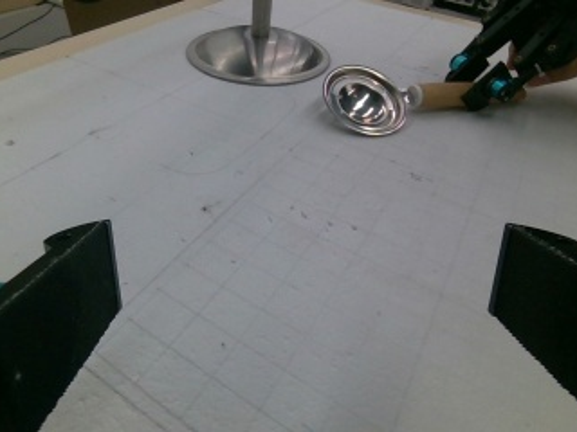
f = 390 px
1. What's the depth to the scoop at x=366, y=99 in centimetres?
33.0 cm
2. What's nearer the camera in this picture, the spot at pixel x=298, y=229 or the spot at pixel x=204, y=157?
the spot at pixel x=298, y=229
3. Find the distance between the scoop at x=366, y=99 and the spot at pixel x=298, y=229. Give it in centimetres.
15.8 cm
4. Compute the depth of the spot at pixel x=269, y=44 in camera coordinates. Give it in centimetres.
40.5 cm
